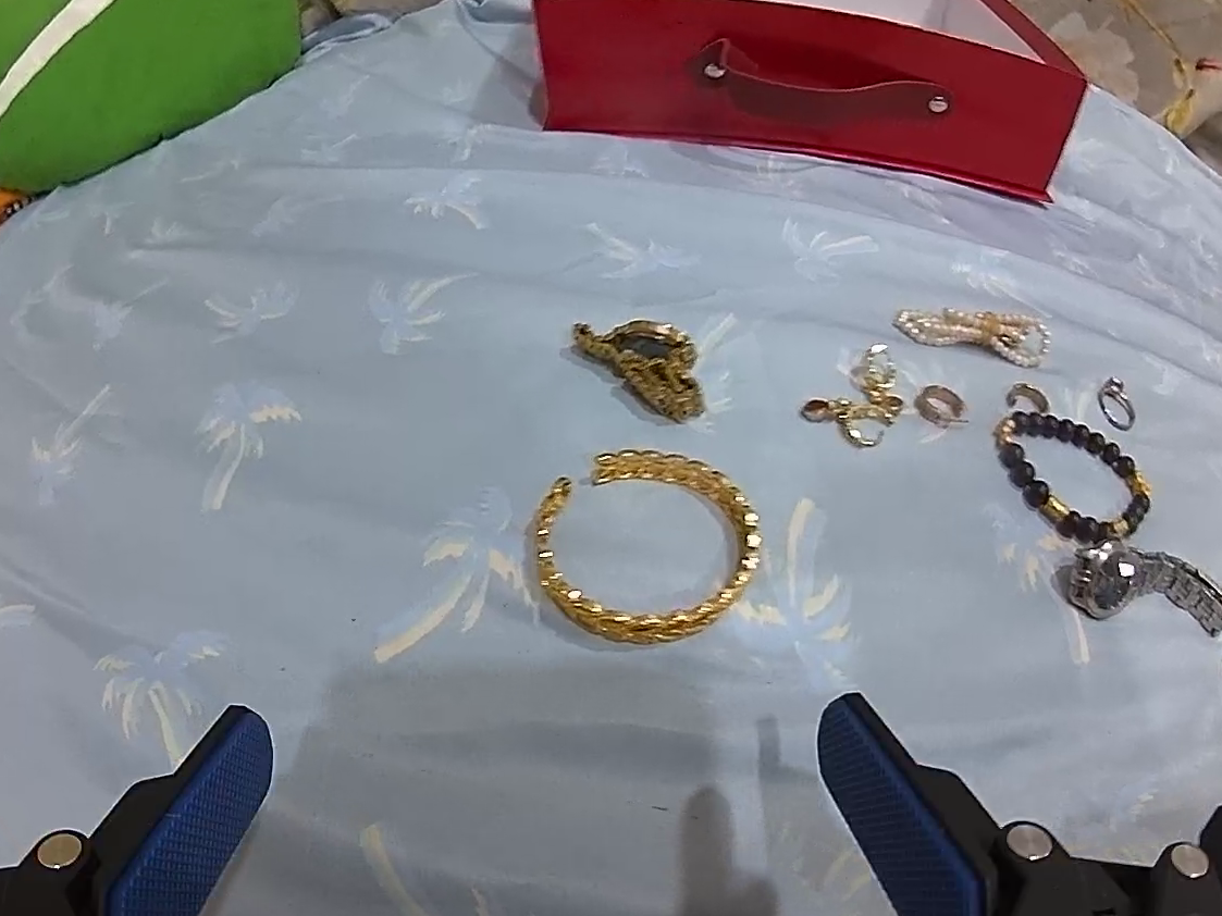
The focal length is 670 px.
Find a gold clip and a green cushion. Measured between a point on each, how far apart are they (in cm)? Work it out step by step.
Gold clip: pixel (644, 369), depth ~ 20.5 cm
Green cushion: pixel (103, 49), depth ~ 36.4 cm
Offset across the image ~ 51.2 cm
Depth offset = 36.4 - 20.5 = 15.9 cm
Total distance = sqrt(offset across the image**2 + depth offset**2) = sqrt(51.2**2 + 15.9**2) = 53.6 cm
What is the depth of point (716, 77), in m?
0.299
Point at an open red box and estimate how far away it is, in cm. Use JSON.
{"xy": [800, 57], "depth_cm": 27.6}
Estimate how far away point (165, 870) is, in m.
0.069
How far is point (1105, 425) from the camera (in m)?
0.196
